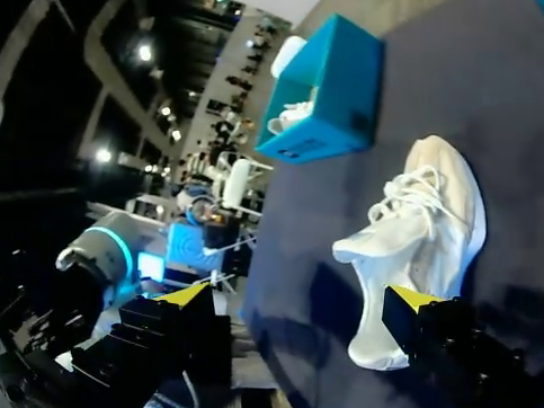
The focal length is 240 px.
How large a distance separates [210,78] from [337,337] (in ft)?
25.06

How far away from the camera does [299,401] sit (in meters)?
0.42

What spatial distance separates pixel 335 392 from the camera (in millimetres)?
332

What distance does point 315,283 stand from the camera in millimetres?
502

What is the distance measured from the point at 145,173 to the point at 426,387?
775.4 centimetres

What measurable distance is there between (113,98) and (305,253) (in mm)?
7291

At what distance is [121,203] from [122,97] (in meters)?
3.19

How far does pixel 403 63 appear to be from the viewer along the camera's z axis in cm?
36.6

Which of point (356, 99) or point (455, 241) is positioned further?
point (356, 99)

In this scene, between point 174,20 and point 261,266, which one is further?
point 174,20

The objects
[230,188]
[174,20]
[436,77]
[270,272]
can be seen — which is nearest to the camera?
[436,77]

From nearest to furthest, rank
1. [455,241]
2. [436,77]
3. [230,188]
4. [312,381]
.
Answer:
[455,241] < [436,77] < [312,381] < [230,188]

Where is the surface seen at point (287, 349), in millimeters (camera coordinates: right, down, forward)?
(31, 379, 533)

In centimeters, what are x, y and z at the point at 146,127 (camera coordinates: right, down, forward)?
(-404.2, -236.8, 655.0)

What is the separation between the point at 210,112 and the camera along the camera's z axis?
668.1 cm

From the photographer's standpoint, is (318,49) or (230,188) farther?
(230,188)

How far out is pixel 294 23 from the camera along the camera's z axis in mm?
4875

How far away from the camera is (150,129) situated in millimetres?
6603

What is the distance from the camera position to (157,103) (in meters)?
6.51

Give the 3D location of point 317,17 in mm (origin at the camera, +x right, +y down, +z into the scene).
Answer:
(803, -3867, 3738)

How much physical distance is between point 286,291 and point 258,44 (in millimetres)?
7529

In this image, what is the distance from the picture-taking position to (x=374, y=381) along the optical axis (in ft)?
0.88

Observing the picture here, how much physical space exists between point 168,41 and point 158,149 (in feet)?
11.63
